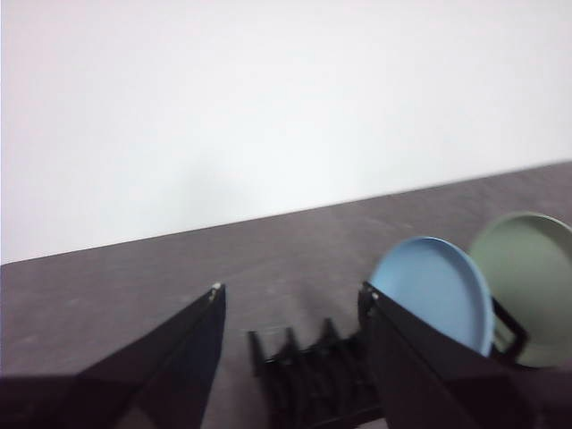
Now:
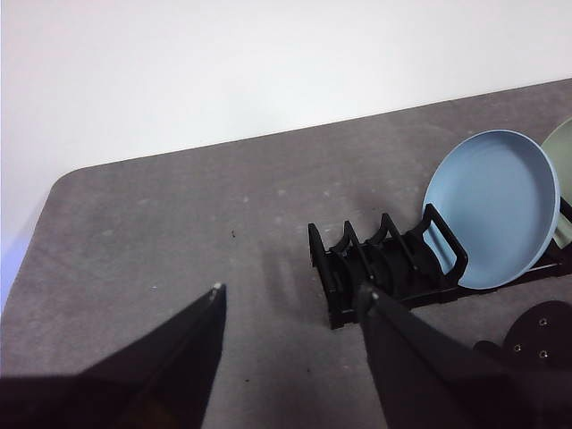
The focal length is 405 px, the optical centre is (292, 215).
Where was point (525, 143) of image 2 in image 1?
[453, 251]
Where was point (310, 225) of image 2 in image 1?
[250, 332]
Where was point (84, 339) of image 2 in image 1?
out of view
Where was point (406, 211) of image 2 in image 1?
[349, 309]
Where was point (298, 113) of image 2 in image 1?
[244, 205]
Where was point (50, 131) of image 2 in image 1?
out of view
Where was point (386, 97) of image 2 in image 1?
[329, 191]
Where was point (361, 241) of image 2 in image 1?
[304, 347]
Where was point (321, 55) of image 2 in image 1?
[265, 154]
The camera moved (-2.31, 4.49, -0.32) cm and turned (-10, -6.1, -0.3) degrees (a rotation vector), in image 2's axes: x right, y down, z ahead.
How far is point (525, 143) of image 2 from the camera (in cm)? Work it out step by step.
In image 1: (453, 251)
Lens distortion: small
Without the rotation = (453, 251) rotated by (10, 6.1, 0.3) degrees = (505, 181)
Disparity in y = 181 − 143 = 38 px
Pixels from centre = 181 − 215 = -34 px
Depth = (focal length × move down − pixels from centre × move ahead) ÷ disparity = (405 × 4.49 − (-34) × (-0.32)) ÷ 38 = (1818.45 − 10.88) ÷ 38 = 1807.57 ÷ 38 = 47.6 cm
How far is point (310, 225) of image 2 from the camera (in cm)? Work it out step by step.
In image 1: (250, 332)
Lens distortion: small
Without the rotation = (250, 332) rotated by (10, 6.1, 0.3) degrees = (294, 258)
Disparity in y = 258 − 225 = 33 px
Pixels from centre = 258 − 215 = 43 px
Depth = (focal length × move down − pixels from centre × move ahead) ÷ disparity = (405 × 4.49 − 43 × (-0.32)) ÷ 33 = (1818.45 − (-13.76)) ÷ 33 = 1832.21 ÷ 33 = 55.5 cm
